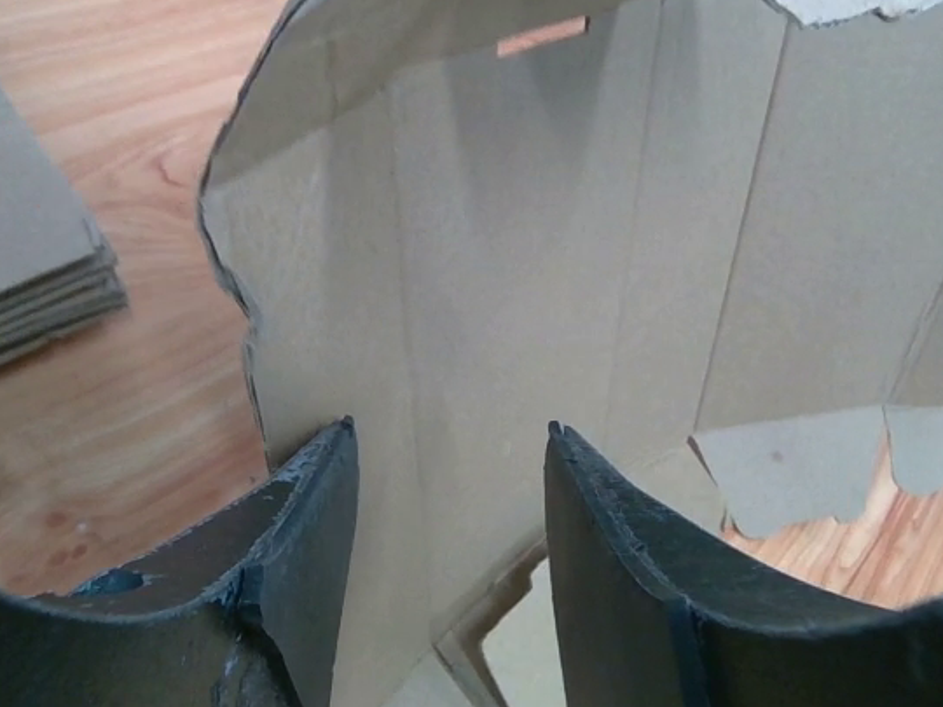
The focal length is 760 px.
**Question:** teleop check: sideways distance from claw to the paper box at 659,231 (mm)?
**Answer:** right: 61

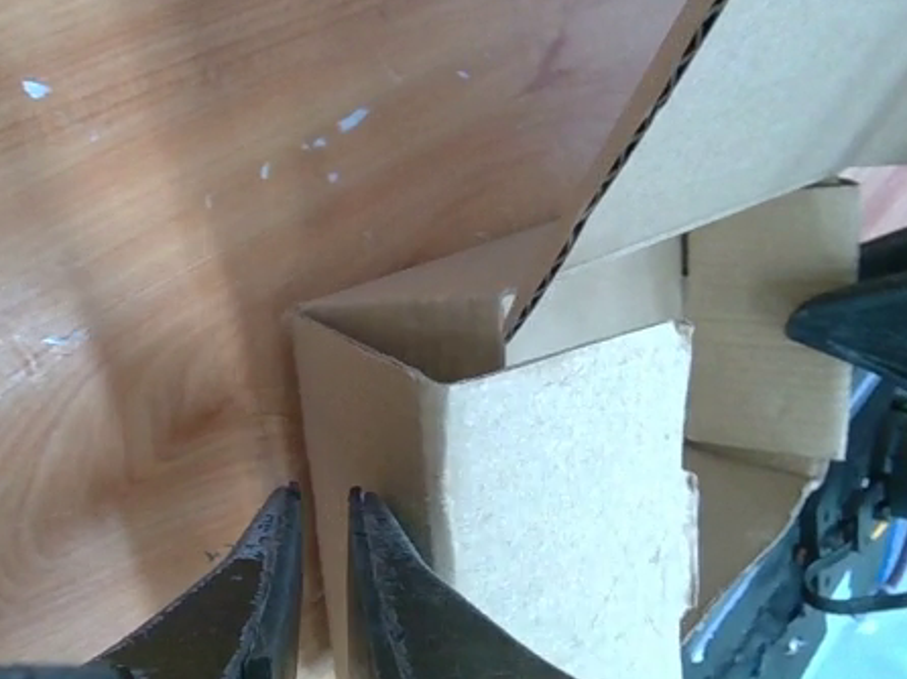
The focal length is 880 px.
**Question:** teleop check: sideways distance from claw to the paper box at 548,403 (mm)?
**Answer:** right: 36

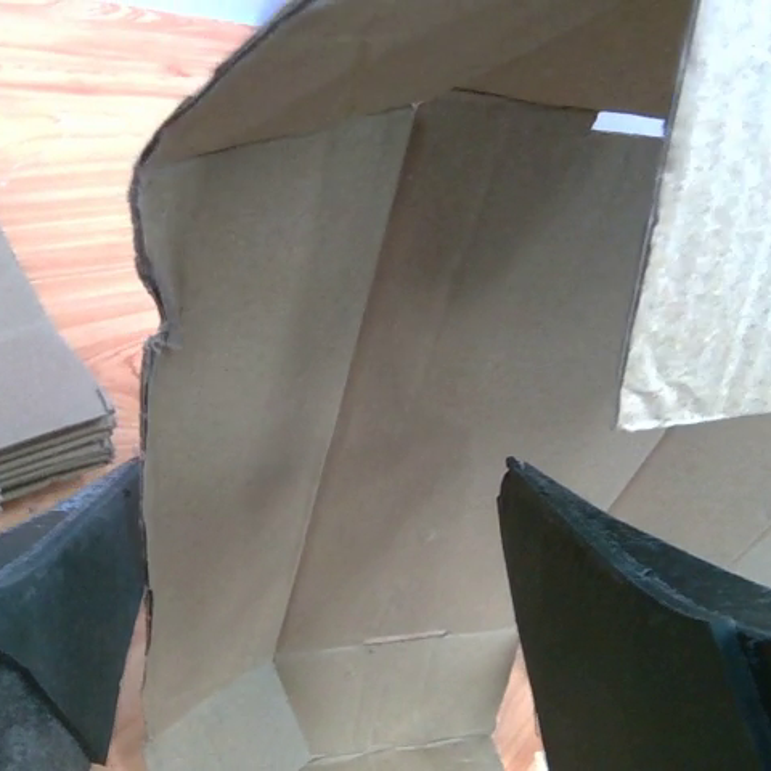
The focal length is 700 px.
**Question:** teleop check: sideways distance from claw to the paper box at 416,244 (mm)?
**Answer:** right: 17

